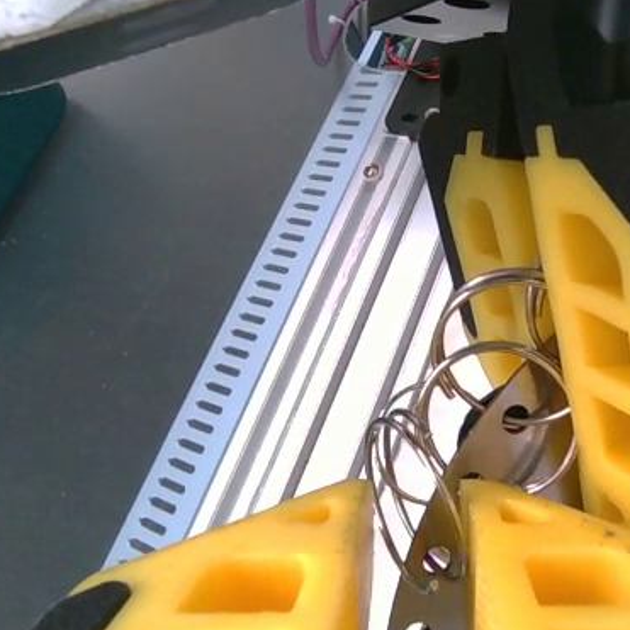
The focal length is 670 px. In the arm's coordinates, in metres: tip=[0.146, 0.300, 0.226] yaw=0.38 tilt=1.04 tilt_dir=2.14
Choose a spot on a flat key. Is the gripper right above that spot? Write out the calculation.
Flat key: at (496, 425)
Spot straight below the gripper: (422, 517)
Gap right in the image ≈ 0.012 m
Gap up in the image ≈ 0.011 m
Image right, in the arm's axes = (cos(yaw), sin(yaw)) = (cos(0.38), sin(0.38)) = (0.929, 0.371)
Image up, in the arm's axes = (-sin(yaw), cos(yaw)) = (-0.371, 0.929)
Move = gap right × image right + gap up × image up = 0.012 × (0.929, 0.371) + 0.011 × (-0.371, 0.929) = (0.007, 0.015) m
Goal = tip + move = (0.146, 0.300) + (0.007, 0.015) = (0.153, 0.315) m
Length of the move = √(0.007² + 0.015²) = 0.017 m
Lined up (within 0.02 m)? 0.017 < 0.02, so yes
